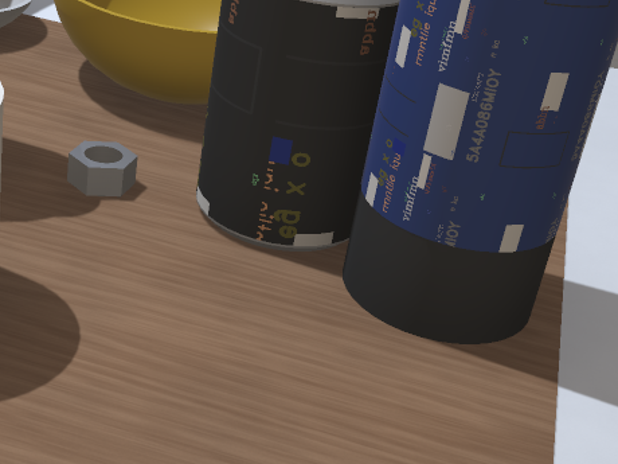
What's the as-the-crow-flies distance from the nut at (x=102, y=168) to pixel (x=386, y=226)? No need to be exact. 13 cm.
Compute the depth of the can at (x=294, y=90) in camera coordinates. No need to be exact. 42 cm.
The nut at (x=102, y=168): more than 90 cm from the lens or not? (Y/N) N.
What's the range from the camera to pixel (x=225, y=92)? No need to be exact. 44 cm.
What distance separates pixel (x=149, y=16) from the camera? No need to be exact. 63 cm.
Estimate the distance from the camera to pixel (x=386, y=226). No need to be exact. 41 cm.
farther from camera: pixel (x=343, y=213) or pixel (x=206, y=15)? Pixel (x=206, y=15).
